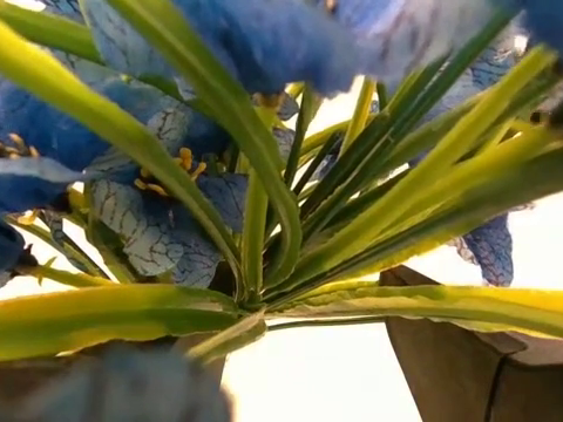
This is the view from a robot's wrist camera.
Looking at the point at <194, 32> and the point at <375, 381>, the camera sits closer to the point at <194, 32>.
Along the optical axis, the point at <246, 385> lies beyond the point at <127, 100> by 8 inches.
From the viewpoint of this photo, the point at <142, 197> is 4 inches away.
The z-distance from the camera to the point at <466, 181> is 3 inches.
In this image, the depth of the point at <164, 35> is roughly 3 inches.
